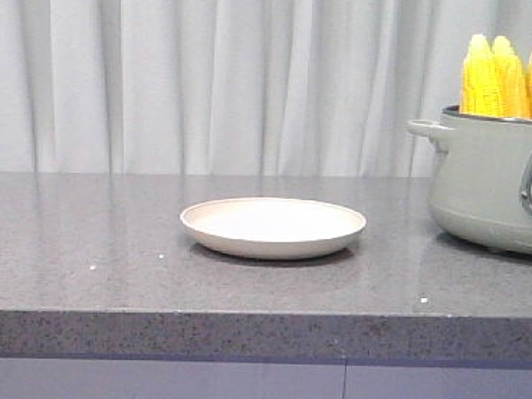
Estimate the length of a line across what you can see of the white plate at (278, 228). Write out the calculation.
Real size ≈ 18.3 cm
Edge pixels: (186, 228), (363, 228)
Size in the image = 363 - 186 = 177 px
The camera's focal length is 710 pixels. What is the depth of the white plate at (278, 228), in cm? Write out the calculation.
Distance from the camera = focal length × real size / size in the image = 710 × 18.3 / 177 = 73.4 cm
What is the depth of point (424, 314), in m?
0.565
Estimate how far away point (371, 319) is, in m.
0.566
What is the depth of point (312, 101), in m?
1.126
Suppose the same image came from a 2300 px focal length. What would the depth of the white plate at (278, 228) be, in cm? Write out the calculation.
Distance from the camera = focal length × real size / size in the image = 2300 × 18.3 / 177 = 237.8 cm
